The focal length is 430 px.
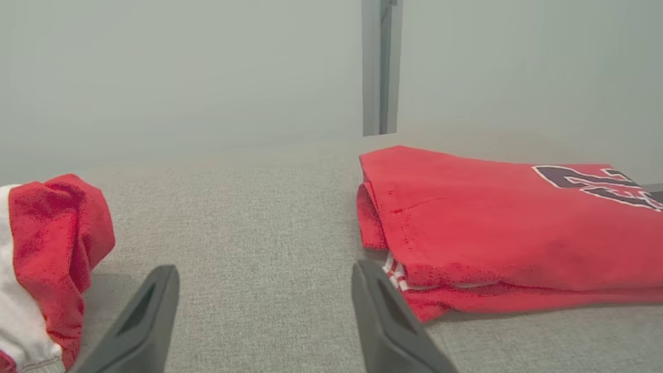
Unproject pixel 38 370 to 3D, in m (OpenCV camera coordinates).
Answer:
(-0.161, 0.101, 0.206)

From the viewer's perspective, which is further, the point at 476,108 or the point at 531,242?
the point at 476,108

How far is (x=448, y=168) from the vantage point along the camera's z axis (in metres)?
0.36

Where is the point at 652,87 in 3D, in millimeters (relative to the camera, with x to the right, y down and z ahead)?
(593, -180, 921)

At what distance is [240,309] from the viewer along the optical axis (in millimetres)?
261

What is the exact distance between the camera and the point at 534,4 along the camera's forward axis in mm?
818

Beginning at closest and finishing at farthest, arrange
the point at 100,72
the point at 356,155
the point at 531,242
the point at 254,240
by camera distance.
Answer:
the point at 531,242 → the point at 254,240 → the point at 356,155 → the point at 100,72

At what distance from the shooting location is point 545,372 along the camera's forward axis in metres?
0.23

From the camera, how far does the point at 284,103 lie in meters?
0.82

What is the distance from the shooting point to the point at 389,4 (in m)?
0.78

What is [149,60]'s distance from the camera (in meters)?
0.75

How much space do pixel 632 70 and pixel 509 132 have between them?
50.3 centimetres

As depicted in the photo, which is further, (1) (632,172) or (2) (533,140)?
(1) (632,172)

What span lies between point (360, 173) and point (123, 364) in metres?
0.38

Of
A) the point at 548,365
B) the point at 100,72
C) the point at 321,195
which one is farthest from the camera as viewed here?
the point at 100,72

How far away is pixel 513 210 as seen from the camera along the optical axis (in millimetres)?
301

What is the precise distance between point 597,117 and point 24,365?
1014mm

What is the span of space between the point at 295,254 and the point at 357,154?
0.666 feet

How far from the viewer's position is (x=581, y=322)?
261mm

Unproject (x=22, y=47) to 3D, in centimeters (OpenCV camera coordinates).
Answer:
(-54.2, -25.0, 70.9)

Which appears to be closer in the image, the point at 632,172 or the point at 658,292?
the point at 658,292

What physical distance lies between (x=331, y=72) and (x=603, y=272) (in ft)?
2.04

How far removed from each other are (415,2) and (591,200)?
22.63 inches
